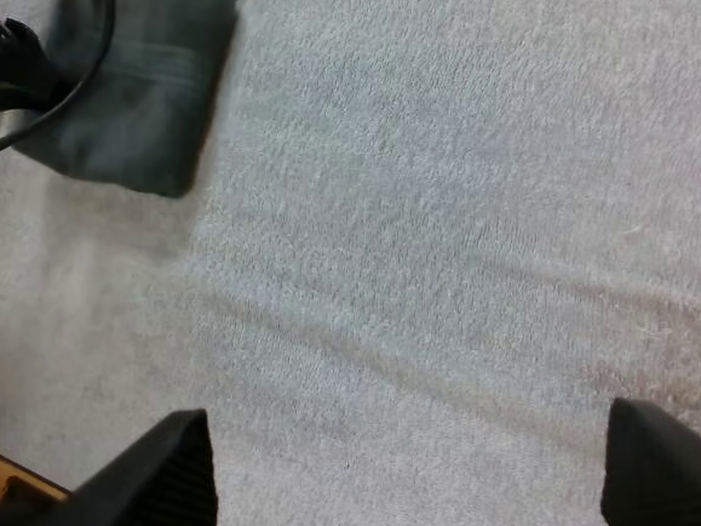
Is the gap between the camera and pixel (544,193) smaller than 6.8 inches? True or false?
false
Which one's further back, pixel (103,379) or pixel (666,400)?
pixel (103,379)
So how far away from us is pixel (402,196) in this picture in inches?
17.0 inches
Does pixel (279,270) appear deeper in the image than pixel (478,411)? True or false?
true
